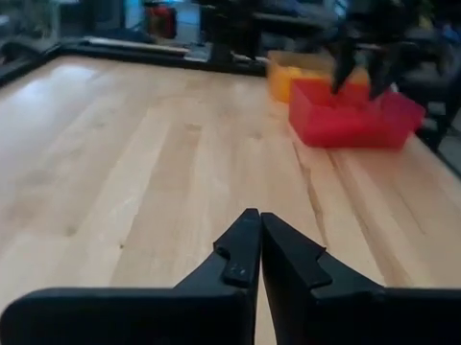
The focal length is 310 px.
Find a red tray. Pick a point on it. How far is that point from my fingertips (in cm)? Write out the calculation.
Where the fingertips would meet: at (261, 230), depth: about 11.0 cm
Red tray: at (338, 120), depth: about 44.2 cm
Ahead = object depth - fingertip depth = 44.2 - 11.0 = 33.2 cm
Right of the fingertips: about 14.0 cm
Down from the fingertips: about -9.9 cm
Distance = sqrt(ahead^2 + right^2 + down^2) = sqrt(33.2^2 + 14.0^2 + (-9.9)^2) = 37.4 cm
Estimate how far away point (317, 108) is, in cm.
43.3
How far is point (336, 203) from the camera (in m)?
0.362
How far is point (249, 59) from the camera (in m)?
0.767
